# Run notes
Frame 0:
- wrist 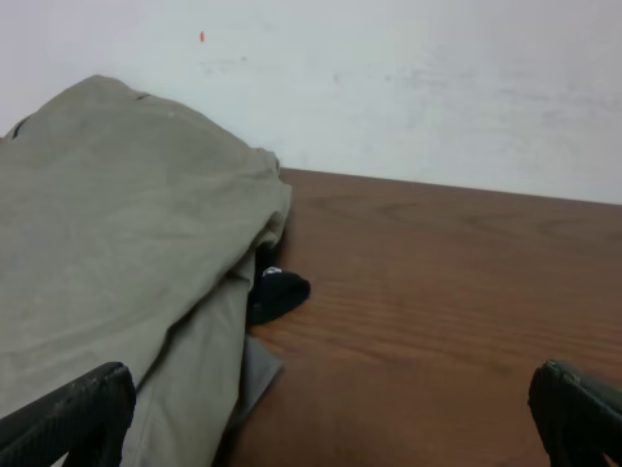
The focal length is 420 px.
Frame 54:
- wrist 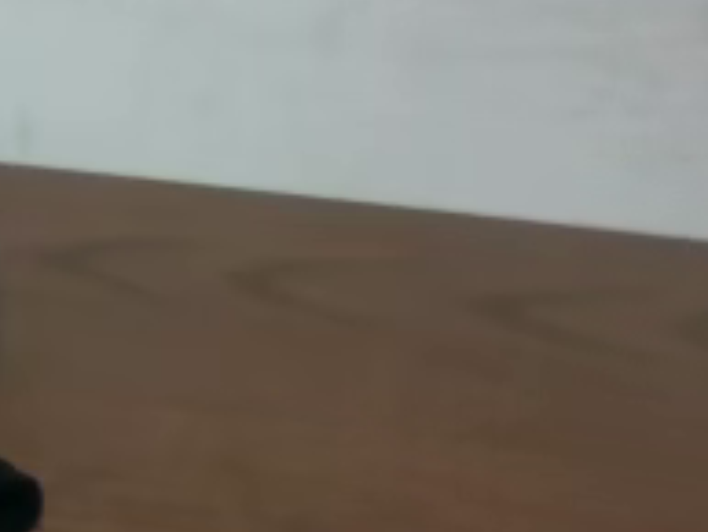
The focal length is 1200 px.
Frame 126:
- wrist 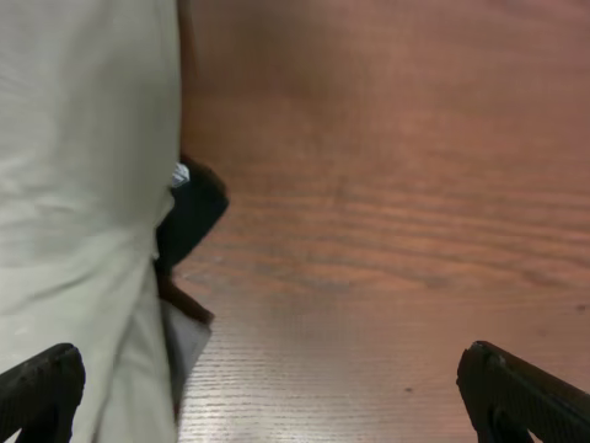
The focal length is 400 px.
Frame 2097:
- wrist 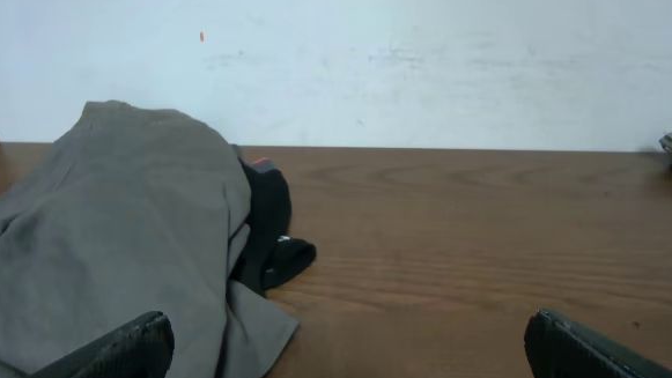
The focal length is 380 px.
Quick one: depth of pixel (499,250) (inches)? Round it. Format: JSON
{"value_in": 15}

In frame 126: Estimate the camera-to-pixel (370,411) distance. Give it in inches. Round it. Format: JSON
{"value_in": 12}

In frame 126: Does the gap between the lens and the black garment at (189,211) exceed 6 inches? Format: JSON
{"value": true}

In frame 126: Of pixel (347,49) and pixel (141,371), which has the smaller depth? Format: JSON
{"value": "pixel (141,371)"}

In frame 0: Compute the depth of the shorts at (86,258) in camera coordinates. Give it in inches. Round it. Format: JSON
{"value_in": 11}

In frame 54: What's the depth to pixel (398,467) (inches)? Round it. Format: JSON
{"value_in": 17}

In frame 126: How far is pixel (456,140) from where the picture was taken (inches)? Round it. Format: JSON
{"value_in": 12}

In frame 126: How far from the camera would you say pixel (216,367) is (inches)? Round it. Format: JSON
{"value_in": 11}

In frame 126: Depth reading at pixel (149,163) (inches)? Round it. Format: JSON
{"value_in": 9}

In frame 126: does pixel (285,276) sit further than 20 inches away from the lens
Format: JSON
{"value": false}

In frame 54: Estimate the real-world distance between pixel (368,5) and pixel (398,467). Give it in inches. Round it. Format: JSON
{"value_in": 10}

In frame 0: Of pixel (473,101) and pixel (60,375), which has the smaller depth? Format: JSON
{"value": "pixel (60,375)"}

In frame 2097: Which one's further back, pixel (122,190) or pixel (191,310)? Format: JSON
{"value": "pixel (122,190)"}

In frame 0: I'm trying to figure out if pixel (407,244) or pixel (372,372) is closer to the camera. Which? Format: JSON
{"value": "pixel (372,372)"}

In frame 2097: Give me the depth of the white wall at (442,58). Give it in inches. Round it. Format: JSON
{"value_in": 22}

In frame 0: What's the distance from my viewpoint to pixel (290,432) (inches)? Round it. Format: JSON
{"value_in": 10}

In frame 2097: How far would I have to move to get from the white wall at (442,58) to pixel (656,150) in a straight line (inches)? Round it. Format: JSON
{"value_in": 17}

